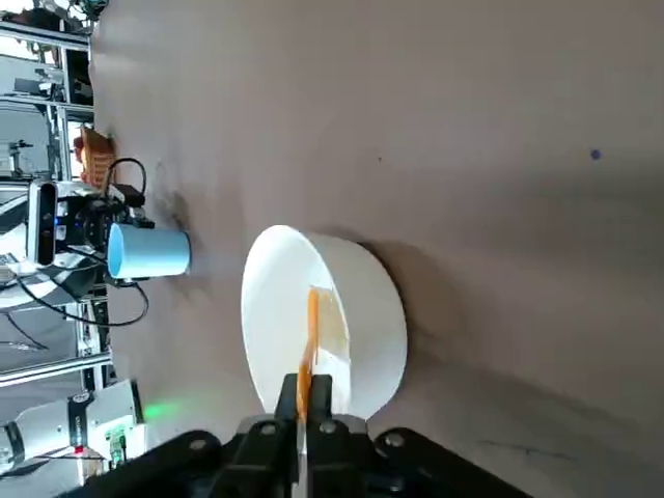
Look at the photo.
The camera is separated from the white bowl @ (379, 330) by 18 cm.
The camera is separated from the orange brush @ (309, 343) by 17 cm.
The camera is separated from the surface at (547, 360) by 15 cm.
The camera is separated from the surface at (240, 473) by 8 cm.
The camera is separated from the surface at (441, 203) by 18 cm.
